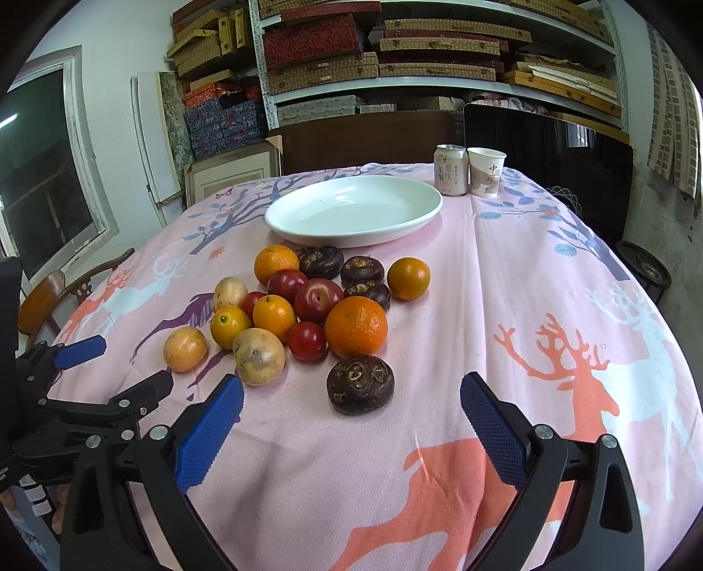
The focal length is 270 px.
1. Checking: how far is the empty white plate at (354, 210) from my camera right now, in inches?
Roughly 16.3 in from the viewpoint.
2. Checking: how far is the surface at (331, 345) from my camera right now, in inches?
Roughly 7.4 in from the viewpoint.
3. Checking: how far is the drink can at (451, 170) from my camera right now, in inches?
Roughly 16.3 in from the viewpoint.
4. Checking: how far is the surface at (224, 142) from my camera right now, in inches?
Roughly 49.3 in from the viewpoint.
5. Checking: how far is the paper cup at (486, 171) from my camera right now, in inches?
Roughly 15.3 in from the viewpoint.
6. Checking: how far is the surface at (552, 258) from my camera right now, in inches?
Roughly 9.8 in from the viewpoint.
